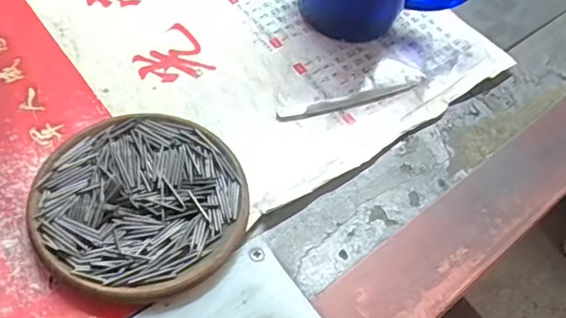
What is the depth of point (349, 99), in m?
0.377
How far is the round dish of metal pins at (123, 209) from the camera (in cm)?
30.7
